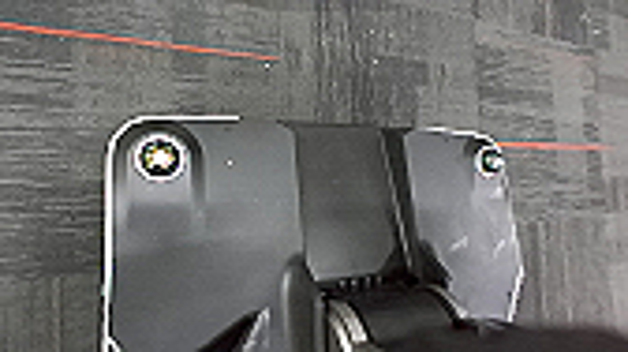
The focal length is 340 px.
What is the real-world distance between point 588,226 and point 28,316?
1604 millimetres

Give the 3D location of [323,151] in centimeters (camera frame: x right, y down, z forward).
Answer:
(2.2, -5.4, 53.7)

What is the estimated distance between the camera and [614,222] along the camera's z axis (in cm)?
126.2

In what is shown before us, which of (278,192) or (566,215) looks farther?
(566,215)

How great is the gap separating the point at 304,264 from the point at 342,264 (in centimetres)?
7.8

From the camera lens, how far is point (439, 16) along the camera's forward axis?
0.963m

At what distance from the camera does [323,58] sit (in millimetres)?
807

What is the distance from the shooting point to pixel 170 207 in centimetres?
39.6

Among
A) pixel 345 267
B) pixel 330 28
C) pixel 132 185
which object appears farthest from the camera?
pixel 330 28

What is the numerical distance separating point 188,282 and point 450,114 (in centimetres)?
85.3

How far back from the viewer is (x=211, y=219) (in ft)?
1.358

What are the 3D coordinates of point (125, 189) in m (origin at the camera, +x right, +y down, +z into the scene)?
(-0.211, 0.004, 0.382)

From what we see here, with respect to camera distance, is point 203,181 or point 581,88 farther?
point 581,88

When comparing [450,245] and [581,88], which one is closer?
[450,245]

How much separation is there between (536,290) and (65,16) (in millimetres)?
1404

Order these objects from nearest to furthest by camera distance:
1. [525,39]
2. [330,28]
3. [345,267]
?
[345,267] < [330,28] < [525,39]

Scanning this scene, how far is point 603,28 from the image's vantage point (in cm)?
130.5

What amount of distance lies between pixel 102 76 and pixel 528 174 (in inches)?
47.20

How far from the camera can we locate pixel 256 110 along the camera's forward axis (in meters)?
0.733

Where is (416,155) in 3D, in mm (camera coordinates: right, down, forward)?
(180, -50, 562)

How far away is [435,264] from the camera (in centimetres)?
53.9

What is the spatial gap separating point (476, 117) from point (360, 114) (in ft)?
1.337

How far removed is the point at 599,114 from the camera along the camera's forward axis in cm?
126.2
